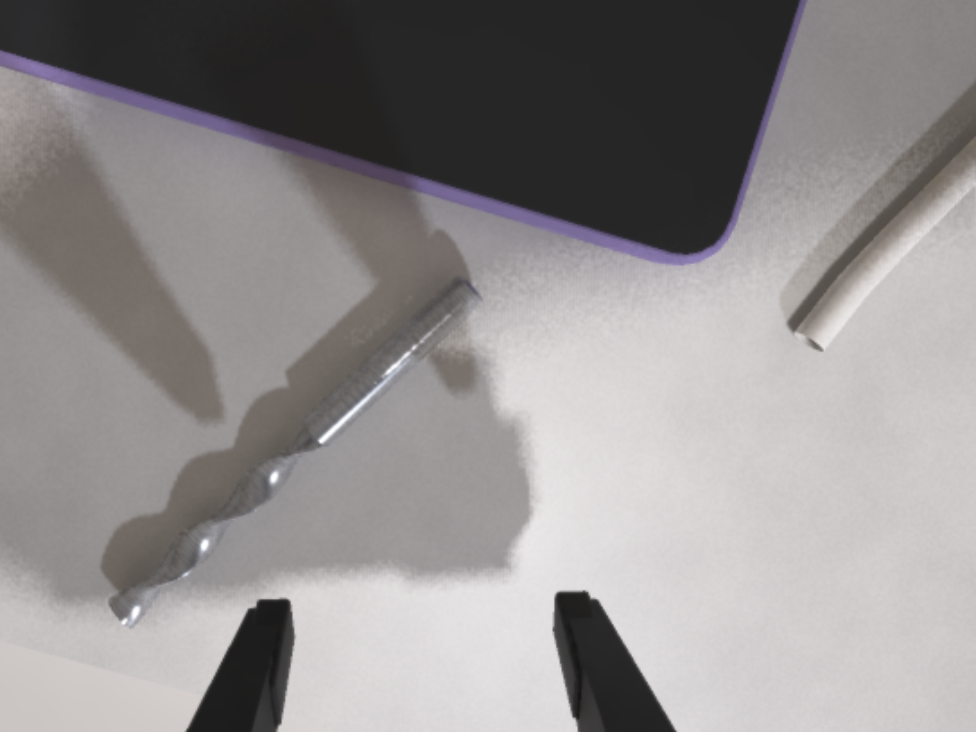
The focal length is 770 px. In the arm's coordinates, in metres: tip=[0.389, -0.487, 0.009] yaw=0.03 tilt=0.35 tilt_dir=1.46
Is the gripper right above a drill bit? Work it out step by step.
Drill bit: pixel (307, 440)
Where the gripper would land: (414, 556)
Offset right in the image ≈ -0.020 m
Offset up in the image ≈ 0.026 m
Image right, in the arm's axes = (cos(yaw), sin(yaw)) = (cos(0.03), sin(0.03)) = (1.000, 0.030)
Image up, in the arm's axes = (-sin(yaw), cos(yaw)) = (-0.030, 1.000)
Move = offset right * image right + offset up * image up = -0.020 * (1.000, 0.030) + 0.026 * (-0.030, 1.000) = (-0.021, 0.025) m
New position = tip + move = (0.389, -0.487) + (-0.021, 0.025) = (0.368, -0.462) m
Distance to move = sqrt((-0.021)^2 + 0.025^2) = 0.033 m
Lined up (within 0.02 m)? 0.033 >= 0.02, so no
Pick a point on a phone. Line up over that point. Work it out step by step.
Phone: pixel (406, 24)
Where the gripper would land: (414, 556)
Offset right in the image ≈ 0.001 m
Offset up in the image ≈ 0.100 m
Image right, in the arm's axes = (cos(yaw), sin(yaw)) = (cos(0.03), sin(0.03)) = (1.000, 0.030)
Image up, in the arm's axes = (-sin(yaw), cos(yaw)) = (-0.030, 1.000)
Move = offset right * image right + offset up * image up = 0.001 * (1.000, 0.030) + 0.100 * (-0.030, 1.000) = (-0.002, 0.100) m
New position = tip + move = (0.389, -0.487) + (-0.002, 0.100) = (0.387, -0.387) m
Distance to move = sqrt((-0.002)^2 + 0.100^2) = 0.100 m
Already lined up (within 0.02 m)? 0.100 >= 0.02, so no
